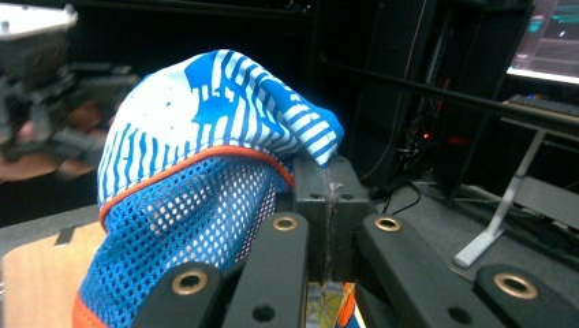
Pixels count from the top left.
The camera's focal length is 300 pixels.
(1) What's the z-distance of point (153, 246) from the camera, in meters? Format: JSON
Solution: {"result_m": 0.092}
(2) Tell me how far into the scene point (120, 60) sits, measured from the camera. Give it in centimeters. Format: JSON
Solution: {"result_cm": 110.3}
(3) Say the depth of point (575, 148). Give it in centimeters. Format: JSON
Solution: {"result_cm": 132.3}
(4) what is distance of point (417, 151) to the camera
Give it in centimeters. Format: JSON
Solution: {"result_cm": 193.4}
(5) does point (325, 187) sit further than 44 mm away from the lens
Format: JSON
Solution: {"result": true}
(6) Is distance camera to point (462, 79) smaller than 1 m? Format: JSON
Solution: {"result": false}
